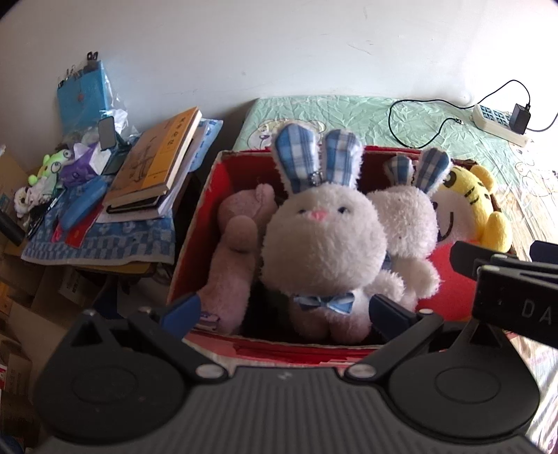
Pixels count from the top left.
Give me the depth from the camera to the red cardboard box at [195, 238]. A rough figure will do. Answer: About 21 cm
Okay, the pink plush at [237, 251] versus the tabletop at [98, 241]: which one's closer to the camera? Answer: The pink plush
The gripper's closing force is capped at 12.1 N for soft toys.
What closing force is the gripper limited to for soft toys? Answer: 12.1 N
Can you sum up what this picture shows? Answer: A black gripper is held over a red box of plush toys, including rabbits with checkered ears, with a stack of books and other clutter off to the left.
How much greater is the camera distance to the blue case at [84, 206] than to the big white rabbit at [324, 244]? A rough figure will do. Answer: About 30 cm
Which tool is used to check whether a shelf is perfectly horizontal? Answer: A spirit level
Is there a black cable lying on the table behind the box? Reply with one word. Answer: Yes
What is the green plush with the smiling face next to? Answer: The smiling plush is yellow, not green; it's beside a plush rabbit.
